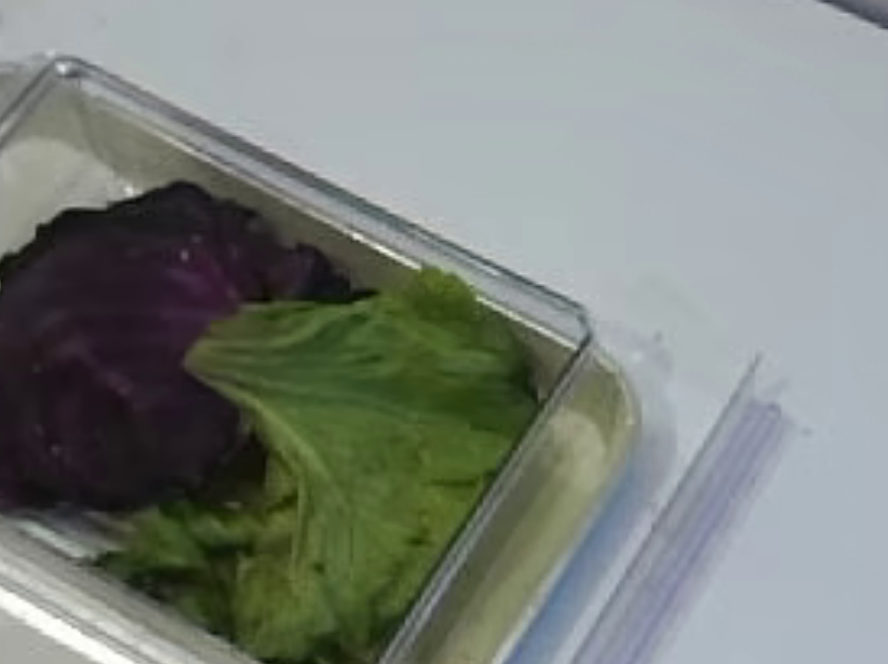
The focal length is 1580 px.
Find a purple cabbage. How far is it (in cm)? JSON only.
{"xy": [59, 400], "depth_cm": 44.5}
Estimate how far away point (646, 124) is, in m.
0.532
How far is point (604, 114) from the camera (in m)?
0.533
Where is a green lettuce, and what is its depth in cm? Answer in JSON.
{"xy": [384, 403], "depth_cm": 46.0}
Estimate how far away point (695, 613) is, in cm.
46.5
